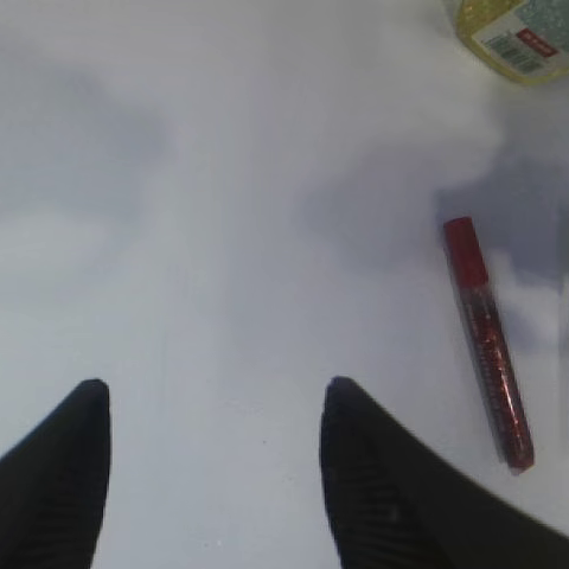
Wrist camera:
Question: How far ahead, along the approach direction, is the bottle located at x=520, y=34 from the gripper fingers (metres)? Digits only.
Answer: 0.175

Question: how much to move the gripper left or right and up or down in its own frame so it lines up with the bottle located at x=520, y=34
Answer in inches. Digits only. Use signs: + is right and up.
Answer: [5.2, 2.9]

